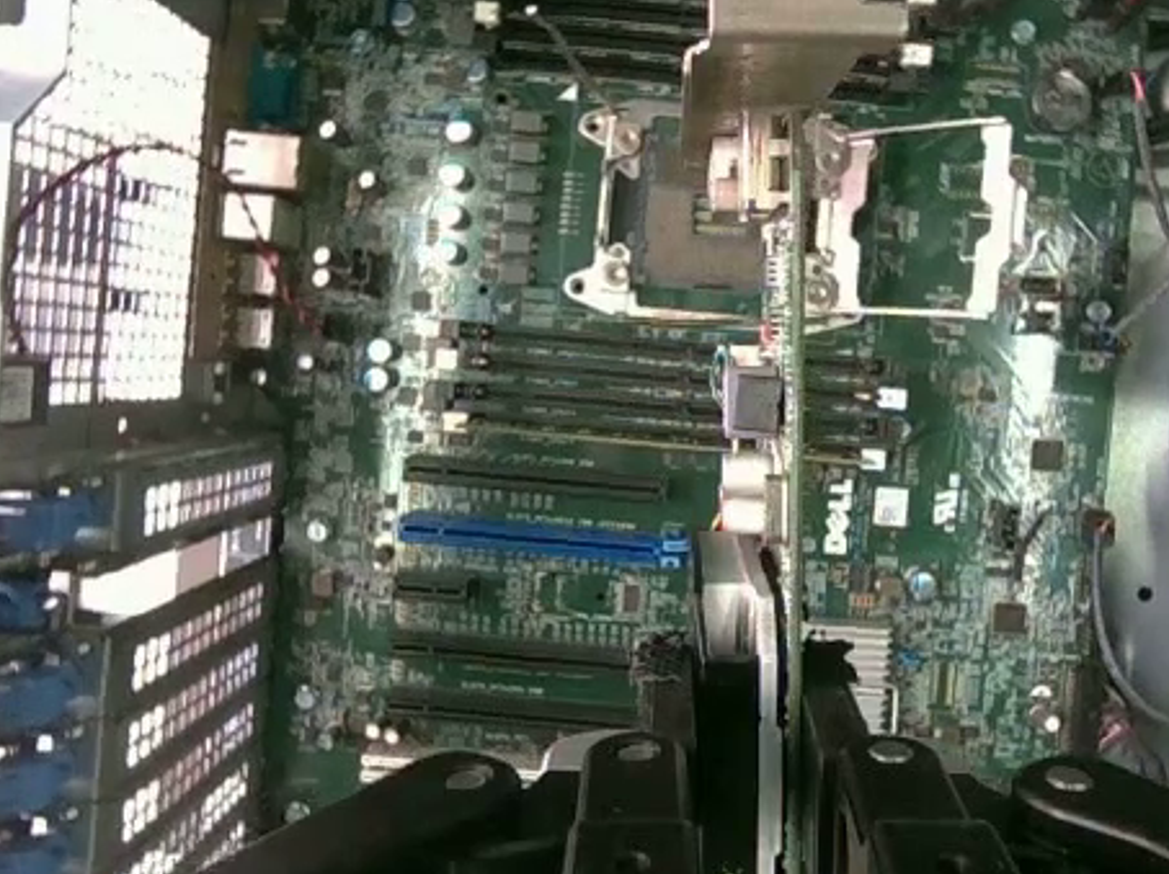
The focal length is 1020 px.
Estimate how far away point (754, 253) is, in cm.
35.1
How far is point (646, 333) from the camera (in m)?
0.35
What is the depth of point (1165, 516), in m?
0.37
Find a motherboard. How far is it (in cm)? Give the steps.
Position in the image: (517, 308)
Opposite edges: (254, 366), (1107, 411)
Size in the image = √((1107 − 254)² + (411 − 366)²) = 854 px
Actual size ≈ 29.5 cm
Depth = focal length × actual size ÷ size in the image = 1020 × 29.5 ÷ 854 = 35.2 cm
